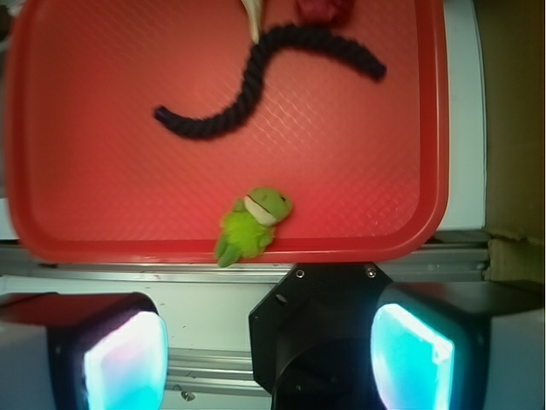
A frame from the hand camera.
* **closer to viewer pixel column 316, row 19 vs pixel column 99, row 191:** pixel column 316, row 19
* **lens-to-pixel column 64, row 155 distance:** 26 centimeters
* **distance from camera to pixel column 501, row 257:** 22 centimeters
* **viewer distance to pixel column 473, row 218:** 24 centimeters
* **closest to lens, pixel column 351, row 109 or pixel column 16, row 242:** pixel column 351, row 109
